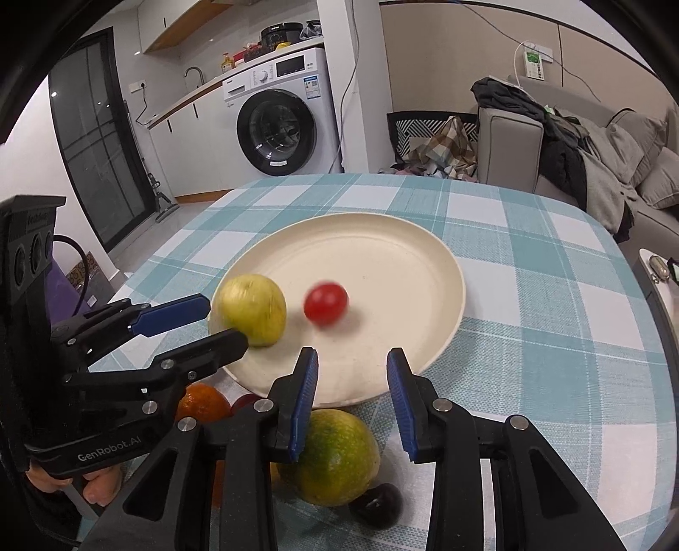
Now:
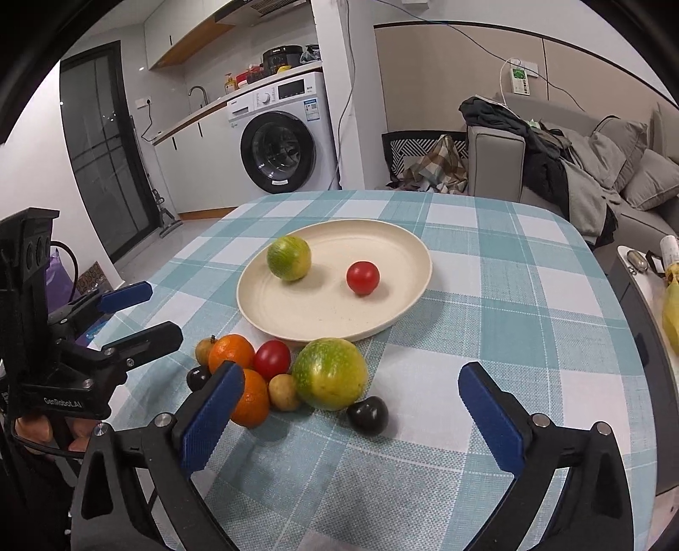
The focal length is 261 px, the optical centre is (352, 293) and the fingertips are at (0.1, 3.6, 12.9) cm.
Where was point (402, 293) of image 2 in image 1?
[425, 321]
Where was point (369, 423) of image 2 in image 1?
[379, 520]
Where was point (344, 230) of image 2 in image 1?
[348, 226]
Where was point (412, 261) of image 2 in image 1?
[437, 274]
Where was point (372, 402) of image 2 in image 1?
[384, 494]
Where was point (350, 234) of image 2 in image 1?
[356, 232]
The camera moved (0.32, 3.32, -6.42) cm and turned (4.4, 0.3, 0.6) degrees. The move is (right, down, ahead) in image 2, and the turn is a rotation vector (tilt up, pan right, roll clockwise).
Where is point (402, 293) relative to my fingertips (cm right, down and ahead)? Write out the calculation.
Match in image 1: (425, 321)
Lens distortion: small
With the camera's turn undone = (425, 321) rotated by (-4.4, -0.3, -0.6) degrees = (425, 341)
Disparity in y = 341 - 293 = 48 px
Pixels from centre = 341 - 293 = 48 px
Depth = (focal length * move down - pixels from centre * move ahead) / disparity = (261 * 3.32 - 48 * (-6.42)) / 48 = (866.52 - (-308.16)) / 48 = 1174.68 / 48 = 24.5 cm
Right of the camera ≈ 4.9 cm
Down from the camera ≈ 0.0 cm
Offset = (right, down, depth) - fingertips = (4.9, 0.0, 24.5) - (0.1, 3.6, 12.9) = (4.8, -3.6, 11.6) cm
Would the fingertips close on that exact spot? no
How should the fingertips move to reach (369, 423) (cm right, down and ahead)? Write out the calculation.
Match in image 1: (379, 520)
Lens distortion: too large to triangulate
Estimated depth ≈ 14.0 cm
Right of the camera ≈ 1.0 cm
Down from the camera ≈ 7.7 cm
Offset = (right, down, depth) - fingertips = (1.0, 7.7, 14.0) - (0.1, 3.6, 12.9) = (0.9, 4.1, 1.1) cm
Would the fingertips close on that exact spot? no
